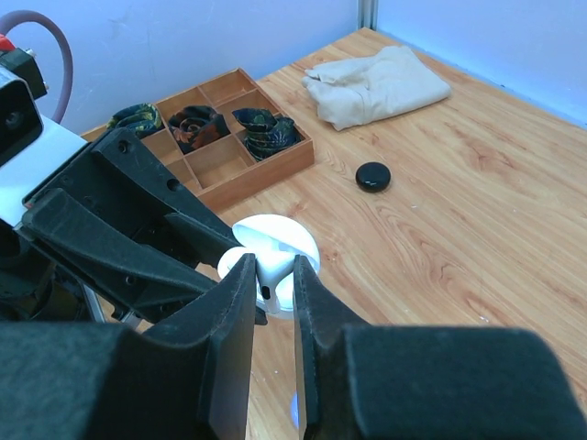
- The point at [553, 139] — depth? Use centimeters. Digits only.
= 52.4
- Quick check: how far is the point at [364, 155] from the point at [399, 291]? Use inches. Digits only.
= 9.1
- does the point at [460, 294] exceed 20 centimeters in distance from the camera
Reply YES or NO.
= YES
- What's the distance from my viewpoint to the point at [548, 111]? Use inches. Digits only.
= 22.2
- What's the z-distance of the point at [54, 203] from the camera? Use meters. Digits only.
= 0.165
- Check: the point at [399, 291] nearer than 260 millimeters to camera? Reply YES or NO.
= NO
